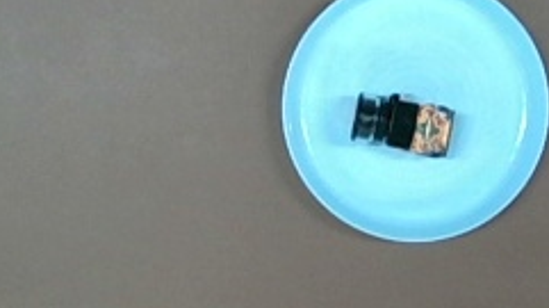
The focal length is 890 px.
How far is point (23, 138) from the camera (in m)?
0.630
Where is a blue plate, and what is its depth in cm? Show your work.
Position in the image: (415, 35)
Opposite edges: (283, 107), (547, 107)
Size in the image = 547 - 283 = 264 px
Real size ~ 18.6 cm
Distance from the camera = focal length * real size / size in the image = 890 * 18.6 / 264 = 62.7 cm
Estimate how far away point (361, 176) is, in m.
0.632
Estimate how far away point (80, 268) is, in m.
0.638
